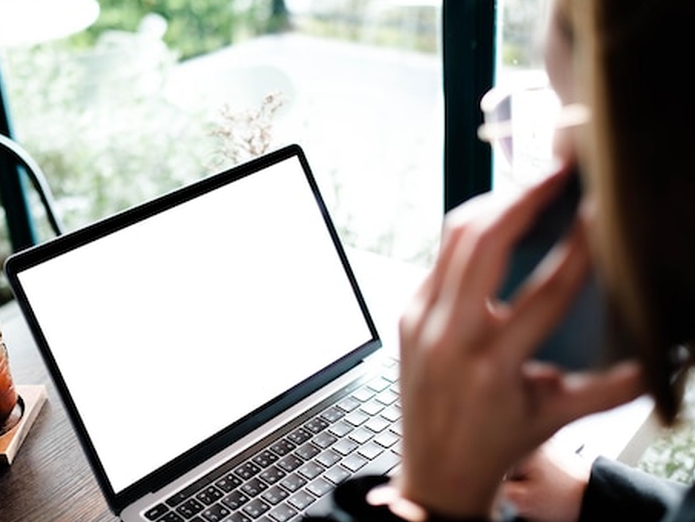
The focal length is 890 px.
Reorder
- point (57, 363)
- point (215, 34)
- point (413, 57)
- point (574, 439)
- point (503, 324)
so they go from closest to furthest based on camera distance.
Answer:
1. point (503, 324)
2. point (57, 363)
3. point (574, 439)
4. point (413, 57)
5. point (215, 34)

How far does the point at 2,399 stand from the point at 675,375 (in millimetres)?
709

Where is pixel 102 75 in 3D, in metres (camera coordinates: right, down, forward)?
(-0.69, -0.52, 2.45)

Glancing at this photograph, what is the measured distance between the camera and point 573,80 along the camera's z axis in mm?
618

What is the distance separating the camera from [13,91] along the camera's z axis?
2282 millimetres

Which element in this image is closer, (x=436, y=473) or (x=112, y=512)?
(x=436, y=473)

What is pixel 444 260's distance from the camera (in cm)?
62

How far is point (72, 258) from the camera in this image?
0.86 metres

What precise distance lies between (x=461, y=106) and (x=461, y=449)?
82cm

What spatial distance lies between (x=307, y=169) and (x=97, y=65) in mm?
1594

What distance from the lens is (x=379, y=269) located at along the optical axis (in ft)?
4.47

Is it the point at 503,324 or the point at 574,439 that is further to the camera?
the point at 574,439

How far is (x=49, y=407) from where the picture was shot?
1.04 m

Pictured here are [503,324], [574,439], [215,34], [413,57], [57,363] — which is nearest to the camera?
[503,324]

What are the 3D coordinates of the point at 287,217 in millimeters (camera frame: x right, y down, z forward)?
(-71, -52, 1054)

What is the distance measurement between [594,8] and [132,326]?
0.58 meters

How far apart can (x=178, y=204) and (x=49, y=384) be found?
0.32 m

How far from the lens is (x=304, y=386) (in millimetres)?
1018

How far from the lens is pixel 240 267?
100cm

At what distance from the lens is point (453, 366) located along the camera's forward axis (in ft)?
1.95

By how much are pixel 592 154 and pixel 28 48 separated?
7.02 feet

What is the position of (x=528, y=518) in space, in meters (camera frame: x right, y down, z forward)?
(0.17, 0.24, 0.86)

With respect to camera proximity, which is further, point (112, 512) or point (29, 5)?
point (29, 5)
